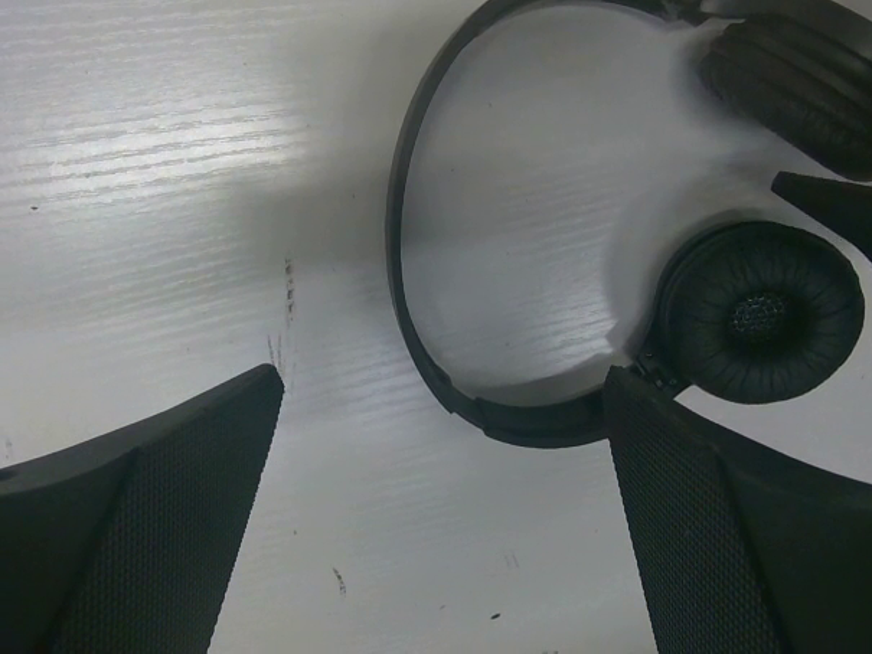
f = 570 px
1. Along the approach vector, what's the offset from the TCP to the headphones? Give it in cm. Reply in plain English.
To be level with the headphones, the gripper must still advance 4.8 cm.
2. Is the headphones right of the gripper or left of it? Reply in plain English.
The side of the gripper that the headphones is on is the right.
